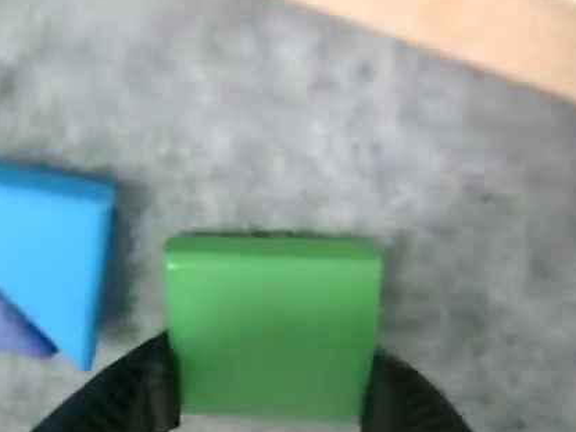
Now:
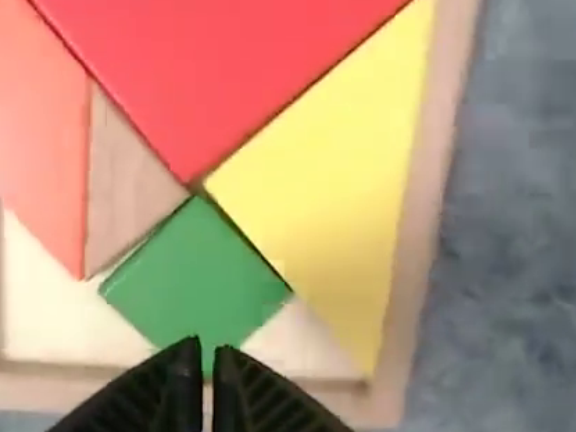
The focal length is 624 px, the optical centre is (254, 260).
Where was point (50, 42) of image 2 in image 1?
out of view
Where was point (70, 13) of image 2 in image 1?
out of view
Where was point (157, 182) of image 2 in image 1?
out of view
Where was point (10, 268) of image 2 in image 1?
out of view
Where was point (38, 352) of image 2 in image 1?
out of view
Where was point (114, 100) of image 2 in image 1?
out of view
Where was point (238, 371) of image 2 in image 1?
on the gripper
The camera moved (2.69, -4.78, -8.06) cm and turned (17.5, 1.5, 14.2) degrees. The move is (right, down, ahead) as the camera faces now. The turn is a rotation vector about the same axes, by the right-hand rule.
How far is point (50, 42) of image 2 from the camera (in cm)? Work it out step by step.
In image 1: out of view, so can't triangulate
Depth: about 13.9 cm
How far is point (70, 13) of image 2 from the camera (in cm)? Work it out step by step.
In image 1: out of view, so can't triangulate
Depth: about 13.7 cm
